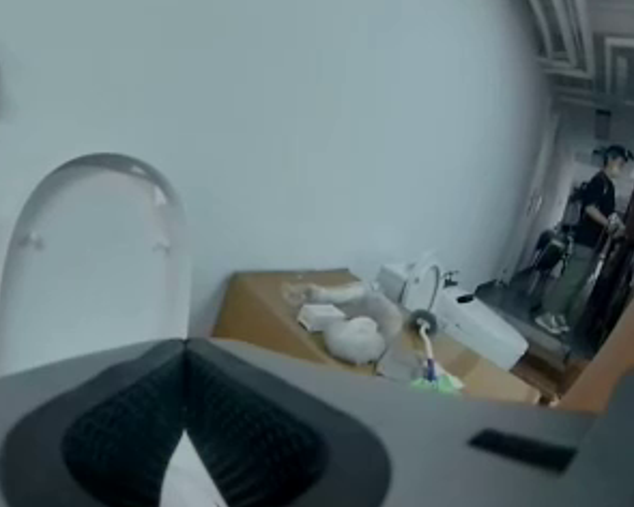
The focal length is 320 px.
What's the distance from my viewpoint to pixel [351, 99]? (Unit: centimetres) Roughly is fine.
I'd estimate 104cm.
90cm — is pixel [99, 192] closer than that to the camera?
Yes
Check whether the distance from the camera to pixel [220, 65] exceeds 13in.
Yes
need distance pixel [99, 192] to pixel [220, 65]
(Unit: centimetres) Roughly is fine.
Somewhere around 45cm.
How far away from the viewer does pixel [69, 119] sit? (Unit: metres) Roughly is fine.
It's roughly 0.49m from the lens.
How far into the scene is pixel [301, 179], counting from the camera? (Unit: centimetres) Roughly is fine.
I'd say 101cm.
